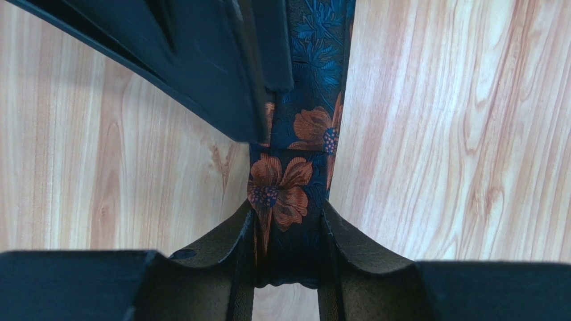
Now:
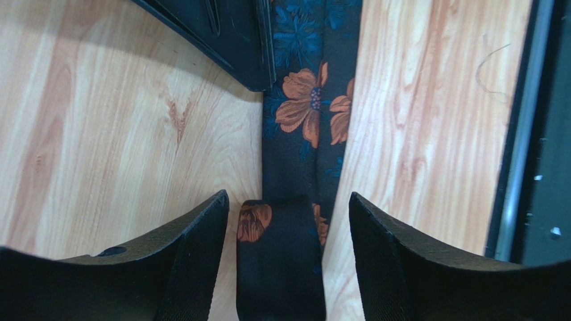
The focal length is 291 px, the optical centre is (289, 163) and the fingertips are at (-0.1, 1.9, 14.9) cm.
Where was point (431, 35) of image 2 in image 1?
[515, 32]
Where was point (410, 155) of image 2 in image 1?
[483, 184]
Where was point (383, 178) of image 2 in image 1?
[450, 212]
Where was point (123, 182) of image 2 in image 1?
[177, 228]
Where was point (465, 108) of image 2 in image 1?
[560, 121]
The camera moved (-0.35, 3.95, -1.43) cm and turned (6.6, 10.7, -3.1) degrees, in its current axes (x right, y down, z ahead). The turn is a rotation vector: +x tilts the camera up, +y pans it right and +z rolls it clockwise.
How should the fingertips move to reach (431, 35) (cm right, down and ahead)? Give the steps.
In image 1: (515, 32)
Lens distortion: small
Corrected for the turn = (515, 32) rotated by (-6.6, -10.7, 3.1) degrees = (436, 92)
Shift in y = 92 − 35 = 57 px
Pixels from centre = 92 − 163 = -71 px
Depth = (focal length × move down − pixels from centre × move ahead) ÷ shift = (291 × 3.95 − (-71) × (-1.43)) ÷ 57 = (1149.45 − 101.53) ÷ 57 = 1047.92 ÷ 57 = 18.4 cm
Right of the camera ≈ 9.1 cm
Down from the camera ≈ -8.2 cm
Offset = (right, down, depth) − fingertips = (9.1, -8.2, 18.4) − (-0.1, 1.9, 14.9) = (9.2, -10.1, 3.5) cm
Would the fingertips close on that exact spot? no
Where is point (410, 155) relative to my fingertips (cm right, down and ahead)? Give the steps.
In image 1: (483, 184)
Lens distortion: small
Corrected for the turn = (483, 184) rotated by (-6.6, -10.7, 3.1) degrees = (413, 223)
Shift in y = 223 − 155 = 68 px
Pixels from centre = 223 − 163 = 60 px
Depth = (focal length × move down − pixels from centre × move ahead) ÷ shift = (291 × 3.95 − 60 × (-1.43)) ÷ 68 = (1149.45 − (-85.8)) ÷ 68 = 1235.25 ÷ 68 = 18.2 cm
Right of the camera = (x − centre x) × depth ÷ focal length = (410 − 289) × 18.2 ÷ 291 = 7.6 cm
Down from the camera = (y − centre y) × depth ÷ focal length = (155 − 163) × 18.2 ÷ 291 = -0.5 cm
Offset = (right, down, depth) − fingertips = (7.6, -0.5, 18.2) − (-0.1, 1.9, 14.9) = (7.7, -2.4, 3.3) cm
Would the fingertips close on that exact spot? no
